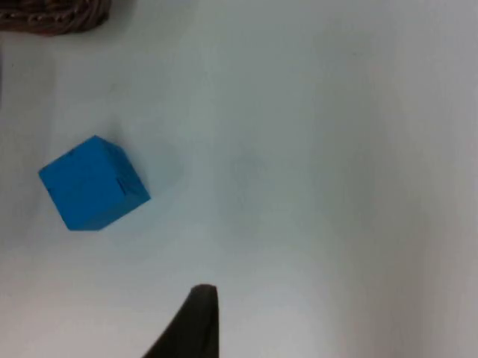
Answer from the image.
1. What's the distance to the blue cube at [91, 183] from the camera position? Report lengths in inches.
Somewhere near 12.4in.
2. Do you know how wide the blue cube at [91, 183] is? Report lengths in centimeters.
I'd estimate 6.4cm.
